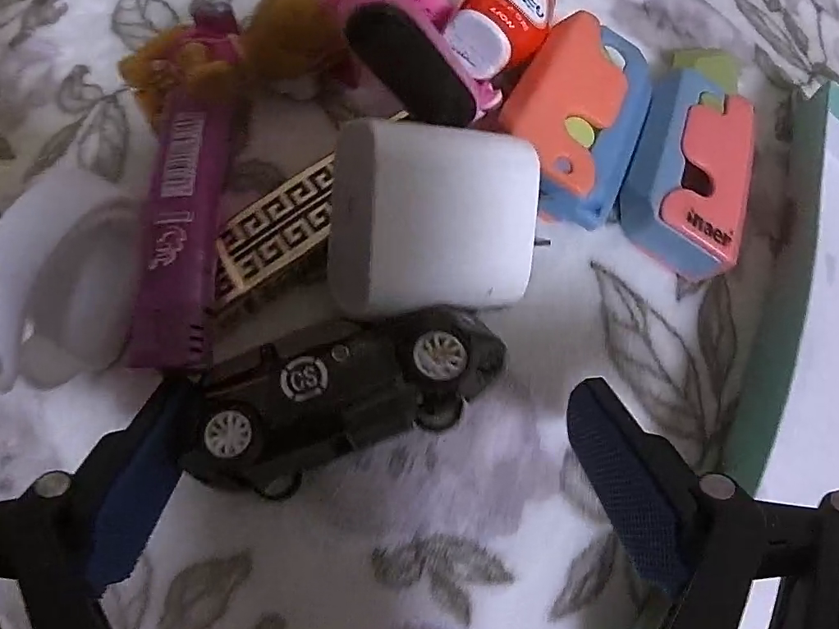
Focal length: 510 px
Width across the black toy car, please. Approximately 1.1 inches.
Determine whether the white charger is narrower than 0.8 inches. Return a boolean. False
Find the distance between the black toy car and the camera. The depth is 3.8 inches.
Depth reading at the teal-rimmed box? That's 4.5 inches.
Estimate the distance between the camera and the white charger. Somewhere near 4.1 inches.
